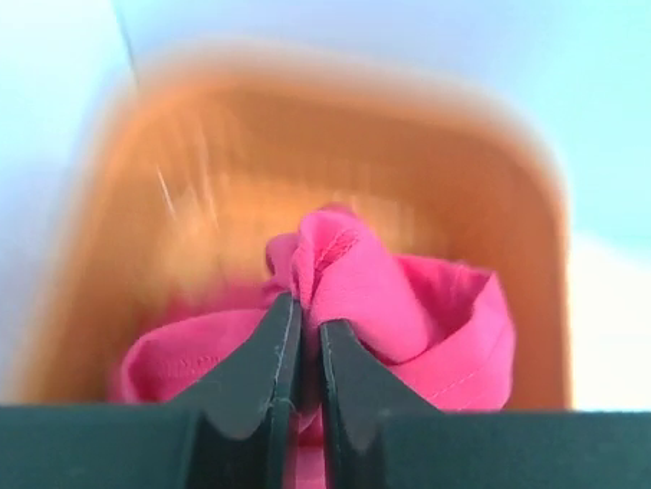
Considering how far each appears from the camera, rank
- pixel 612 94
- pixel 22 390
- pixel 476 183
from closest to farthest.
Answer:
pixel 22 390 → pixel 612 94 → pixel 476 183

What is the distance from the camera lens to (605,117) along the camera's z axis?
1.188 feet

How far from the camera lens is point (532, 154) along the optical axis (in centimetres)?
35.8

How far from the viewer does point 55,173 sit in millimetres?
281

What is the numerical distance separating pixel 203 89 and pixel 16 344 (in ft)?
0.635

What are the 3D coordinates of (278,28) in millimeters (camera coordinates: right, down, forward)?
(-27, -125, 323)

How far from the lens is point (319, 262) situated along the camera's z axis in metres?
0.147

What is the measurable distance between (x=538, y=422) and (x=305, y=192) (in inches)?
16.95

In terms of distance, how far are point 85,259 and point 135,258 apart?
7.5 centimetres

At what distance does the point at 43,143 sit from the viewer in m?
0.263

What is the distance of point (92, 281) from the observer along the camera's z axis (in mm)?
327

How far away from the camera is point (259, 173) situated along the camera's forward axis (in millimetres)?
451

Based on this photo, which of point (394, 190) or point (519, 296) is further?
point (394, 190)

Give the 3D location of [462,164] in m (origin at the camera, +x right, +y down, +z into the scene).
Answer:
(0.093, -0.054, 0.386)

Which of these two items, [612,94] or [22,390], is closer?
[22,390]

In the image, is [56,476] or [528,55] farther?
[528,55]

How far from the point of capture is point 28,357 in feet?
0.935

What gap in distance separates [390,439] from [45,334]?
298 mm

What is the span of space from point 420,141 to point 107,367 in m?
0.256

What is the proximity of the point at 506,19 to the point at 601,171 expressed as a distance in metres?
0.168

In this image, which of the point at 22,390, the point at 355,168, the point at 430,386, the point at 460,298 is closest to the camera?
the point at 430,386

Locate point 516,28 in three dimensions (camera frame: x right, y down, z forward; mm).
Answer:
(104, -118, 307)

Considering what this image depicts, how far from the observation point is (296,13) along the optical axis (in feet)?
1.027
